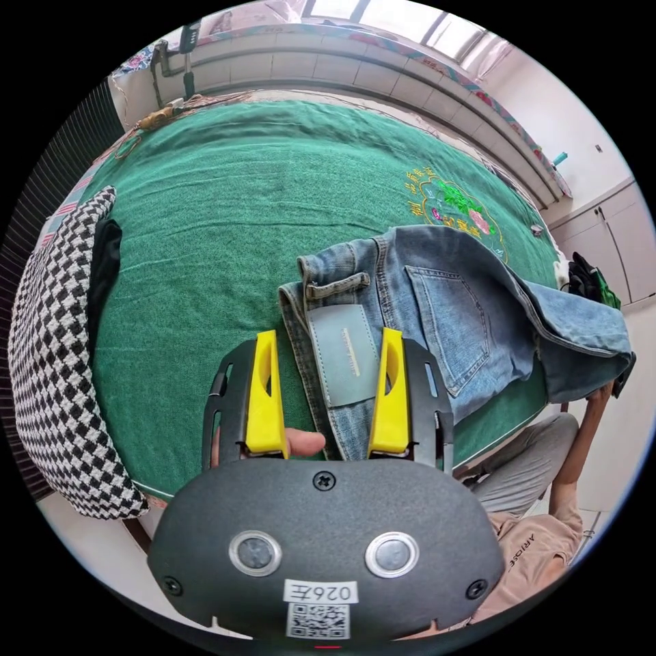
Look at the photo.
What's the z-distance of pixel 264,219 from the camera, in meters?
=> 0.210 meters
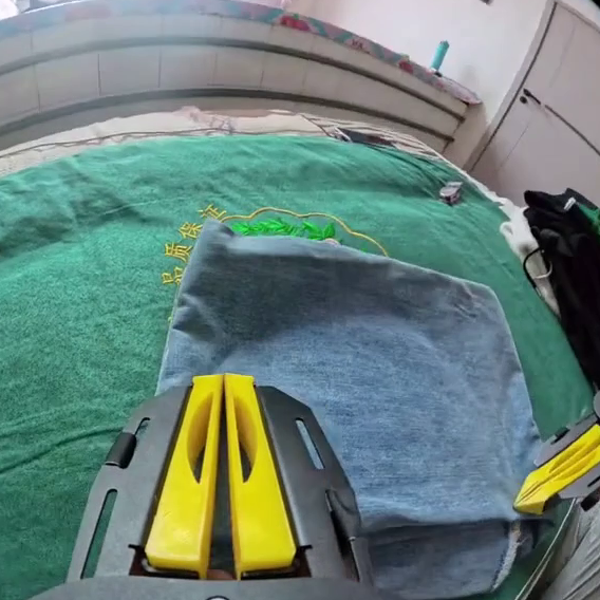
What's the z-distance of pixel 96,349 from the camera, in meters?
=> 0.204 meters
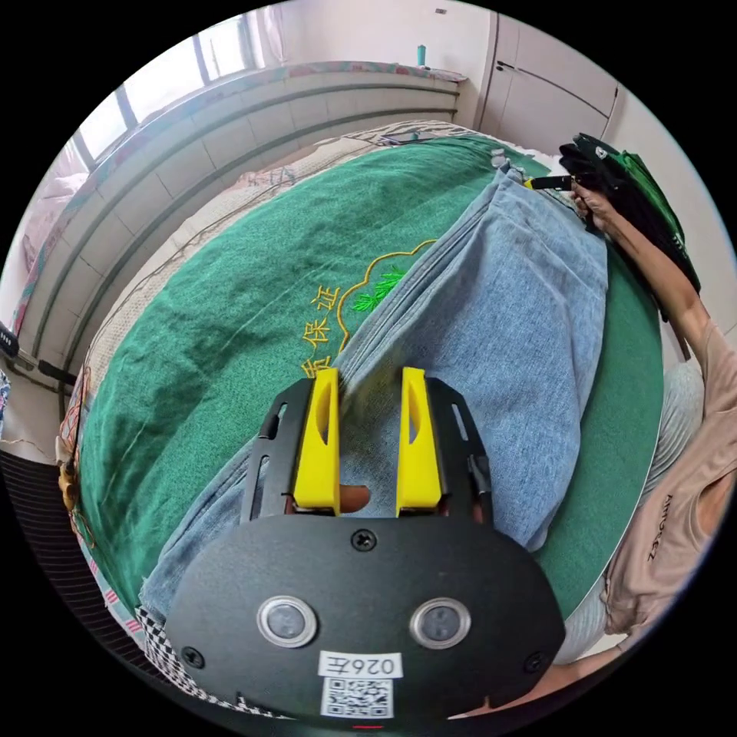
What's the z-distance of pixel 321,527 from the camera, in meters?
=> 0.049 meters
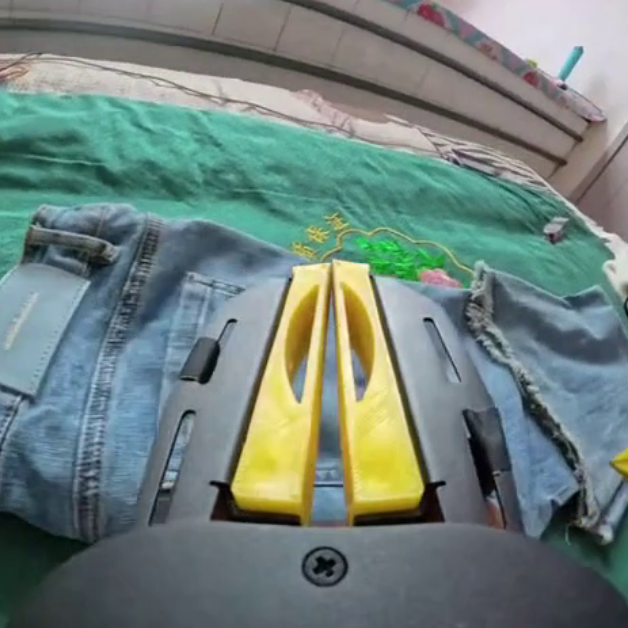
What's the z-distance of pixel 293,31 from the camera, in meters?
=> 1.158 meters
